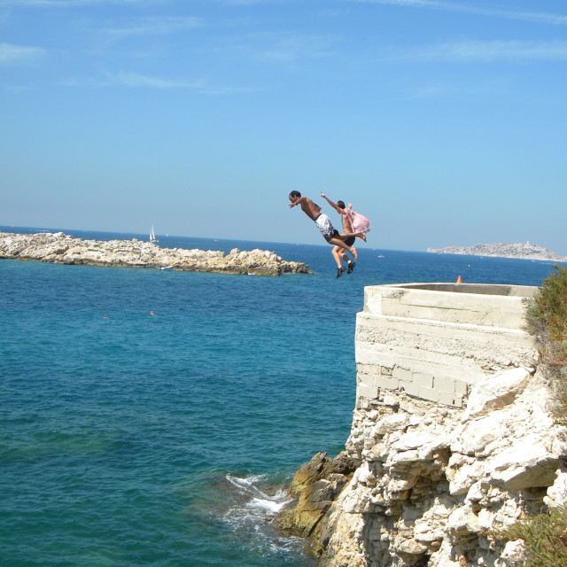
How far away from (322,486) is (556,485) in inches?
338

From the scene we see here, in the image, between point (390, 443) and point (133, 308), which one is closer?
point (390, 443)

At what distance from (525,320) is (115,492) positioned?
11514mm

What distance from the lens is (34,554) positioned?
12555 mm

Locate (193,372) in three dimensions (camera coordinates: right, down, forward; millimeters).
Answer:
(-4178, 4137, 27688)

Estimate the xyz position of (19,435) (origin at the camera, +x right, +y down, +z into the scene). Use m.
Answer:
(-8.13, 4.68, 18.38)

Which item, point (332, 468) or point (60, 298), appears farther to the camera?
point (60, 298)

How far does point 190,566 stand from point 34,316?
32.6 m

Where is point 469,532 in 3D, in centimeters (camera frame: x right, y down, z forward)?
(238, 317, 761)

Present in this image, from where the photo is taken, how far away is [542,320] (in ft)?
27.0

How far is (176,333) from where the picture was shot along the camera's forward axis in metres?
37.8

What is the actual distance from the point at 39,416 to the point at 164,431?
430 cm

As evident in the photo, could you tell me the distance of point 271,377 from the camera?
1055 inches

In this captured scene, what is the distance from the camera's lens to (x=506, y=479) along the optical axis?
681 centimetres

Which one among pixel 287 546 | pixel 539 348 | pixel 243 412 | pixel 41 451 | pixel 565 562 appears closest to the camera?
pixel 565 562

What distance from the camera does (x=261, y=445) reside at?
1883 centimetres

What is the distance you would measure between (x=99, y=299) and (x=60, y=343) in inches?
784

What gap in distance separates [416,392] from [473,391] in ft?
4.02

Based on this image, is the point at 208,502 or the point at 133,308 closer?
the point at 208,502

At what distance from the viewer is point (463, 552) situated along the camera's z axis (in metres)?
7.91

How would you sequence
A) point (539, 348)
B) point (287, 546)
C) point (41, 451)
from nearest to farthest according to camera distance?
point (539, 348) → point (287, 546) → point (41, 451)

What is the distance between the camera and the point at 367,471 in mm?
9969

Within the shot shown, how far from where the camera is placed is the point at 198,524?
14.2 m
